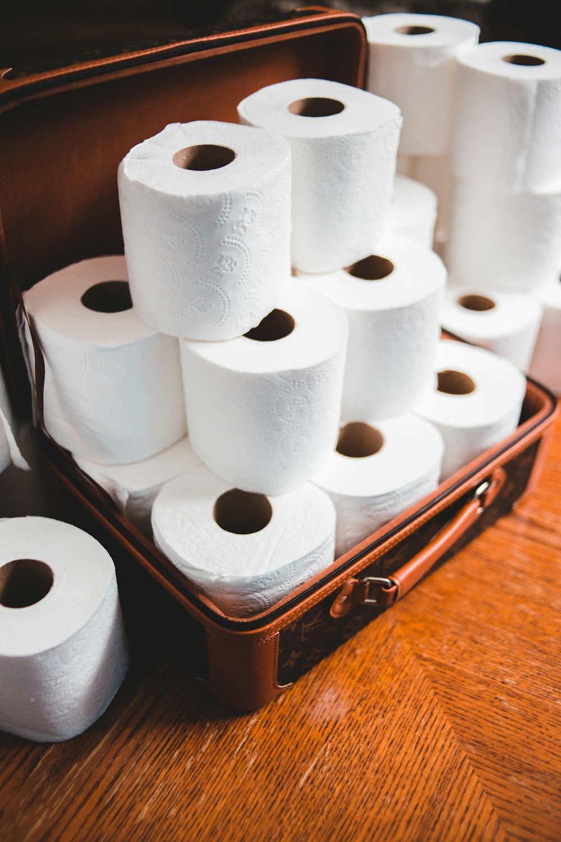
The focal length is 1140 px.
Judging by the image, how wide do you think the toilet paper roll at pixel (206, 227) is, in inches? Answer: roughly 4.2 inches
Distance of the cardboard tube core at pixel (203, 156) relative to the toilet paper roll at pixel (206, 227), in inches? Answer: I get 3.1 inches.
